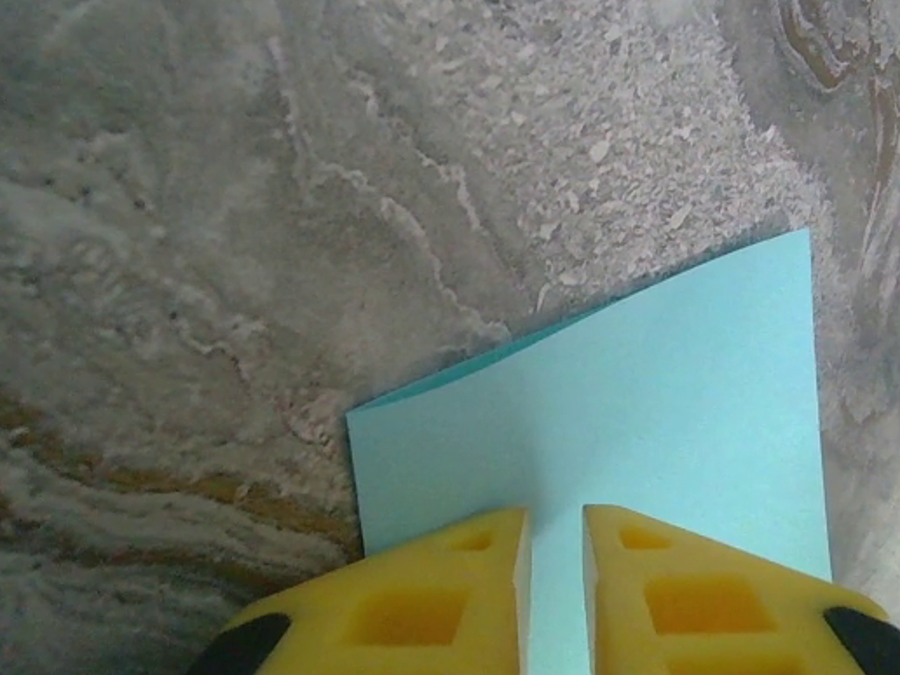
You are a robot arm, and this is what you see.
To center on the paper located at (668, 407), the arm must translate right.
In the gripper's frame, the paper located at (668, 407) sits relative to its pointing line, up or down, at 0.4 cm up.
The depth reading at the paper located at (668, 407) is 11.5 cm.
